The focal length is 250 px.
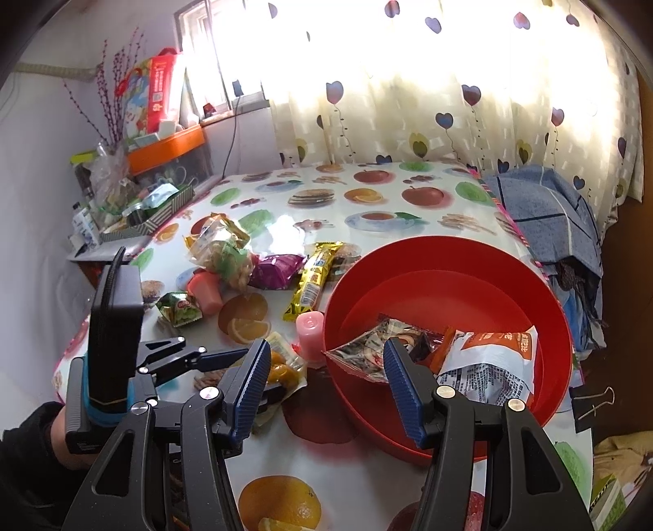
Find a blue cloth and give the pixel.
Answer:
(543, 213)

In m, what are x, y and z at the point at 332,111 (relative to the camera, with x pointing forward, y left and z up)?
(0.554, -0.019, 0.433)

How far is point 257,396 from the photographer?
0.089 metres

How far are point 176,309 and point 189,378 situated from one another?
3.46 inches

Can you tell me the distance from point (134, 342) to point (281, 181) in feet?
1.901

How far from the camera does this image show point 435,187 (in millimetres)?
448

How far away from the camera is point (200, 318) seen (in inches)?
11.19

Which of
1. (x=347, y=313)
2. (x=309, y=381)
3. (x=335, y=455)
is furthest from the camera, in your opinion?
(x=347, y=313)

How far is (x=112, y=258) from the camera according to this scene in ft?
1.699

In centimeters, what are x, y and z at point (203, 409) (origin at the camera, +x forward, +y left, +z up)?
(6.6, 3.9, -4.2)

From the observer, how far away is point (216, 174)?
832 millimetres

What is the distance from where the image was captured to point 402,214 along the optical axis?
1.286 ft

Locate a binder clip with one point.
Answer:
[592,404]

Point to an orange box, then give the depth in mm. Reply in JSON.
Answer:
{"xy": [163, 147], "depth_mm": 582}

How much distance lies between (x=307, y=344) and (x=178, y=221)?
50.4 cm

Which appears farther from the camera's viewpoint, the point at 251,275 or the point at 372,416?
the point at 251,275

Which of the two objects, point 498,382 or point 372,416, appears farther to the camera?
point 372,416

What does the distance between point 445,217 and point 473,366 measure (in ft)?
0.977

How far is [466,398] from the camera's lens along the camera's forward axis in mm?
68

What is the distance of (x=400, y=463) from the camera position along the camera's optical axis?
14.3 cm
